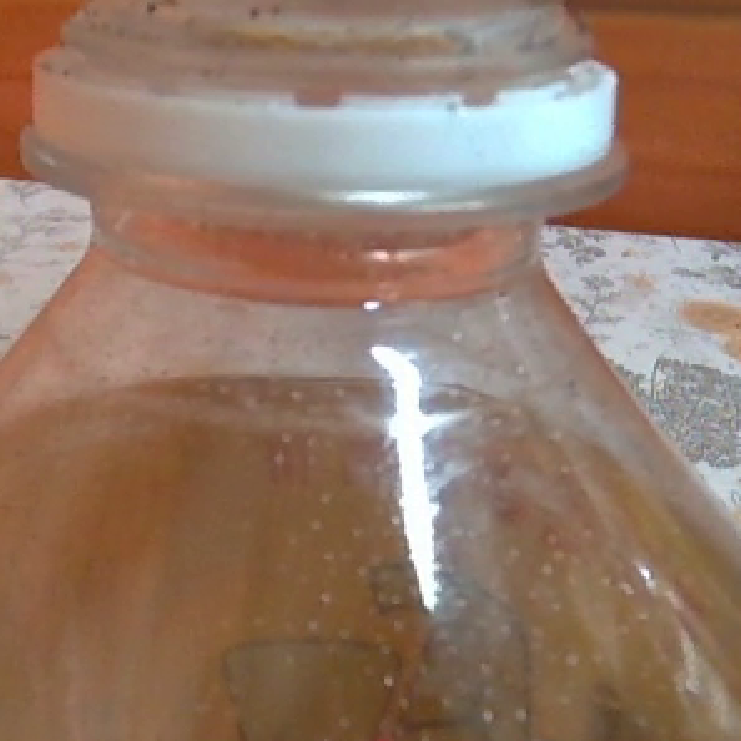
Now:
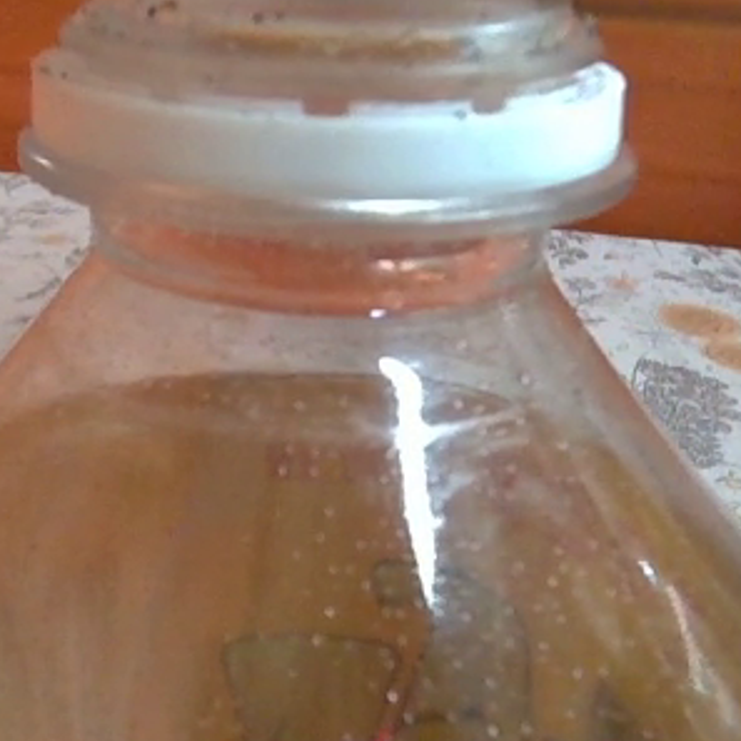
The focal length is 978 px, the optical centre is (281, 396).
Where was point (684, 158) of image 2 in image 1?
[702, 154]
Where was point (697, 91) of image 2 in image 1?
[714, 85]
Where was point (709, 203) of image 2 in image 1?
[728, 198]
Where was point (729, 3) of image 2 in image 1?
out of view
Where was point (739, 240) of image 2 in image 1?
out of view
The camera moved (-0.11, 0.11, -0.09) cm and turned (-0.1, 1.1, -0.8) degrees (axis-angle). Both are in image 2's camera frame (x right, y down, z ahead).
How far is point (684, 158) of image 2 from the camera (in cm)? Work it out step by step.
Match in image 1: (702, 154)
Lens distortion: small
With the camera's turn undone = (702, 154) rotated by (0.1, -1.1, 0.8) degrees = (683, 160)
Disparity in y = 160 - 158 = 2 px, too small to triangulate
Depth ≈ 59.6 cm
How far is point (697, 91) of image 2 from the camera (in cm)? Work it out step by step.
Match in image 1: (714, 85)
Lens distortion: small
With the camera's turn undone = (714, 85) rotated by (0.1, -1.1, 0.8) degrees = (696, 92)
Disparity in x = 696 - 697 = -1 px, too small to triangulate
Depth ≈ 57.8 cm
